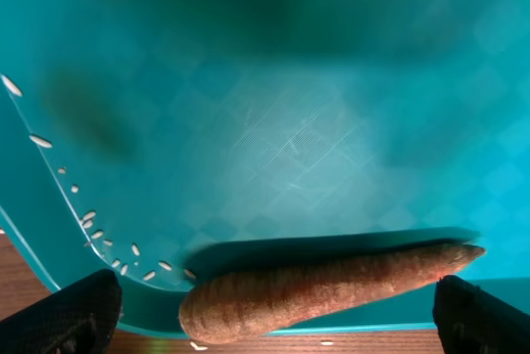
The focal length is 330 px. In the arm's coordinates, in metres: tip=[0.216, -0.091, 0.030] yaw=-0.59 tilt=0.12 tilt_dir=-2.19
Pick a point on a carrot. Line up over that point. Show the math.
Carrot: at (249, 303)
Spot straight below the gripper: (277, 206)
Gap right in the picture ≈ -0.010 m
Gap up in the picture ≈ -0.033 m
Picture right, in the arm's axes = (cos(yaw), sin(yaw)) = (cos(-0.59), sin(-0.59)) = (0.831, -0.556)
Picture up, in the arm's axes = (-sin(yaw), cos(yaw)) = (0.556, 0.831)
Move = gap right × picture right + gap up × picture up = -0.010 × (0.831, -0.556) + (-0.033) × (0.556, 0.831) = (-0.027, -0.022) m
New position = tip + move = (0.216, -0.091) + (-0.027, -0.022) = (0.189, -0.113) m
Distance to move = √((-0.027)² + (-0.022)²) = 0.035 m
Already lined up (within 0.02 m)? 0.035 ≥ 0.02, so no
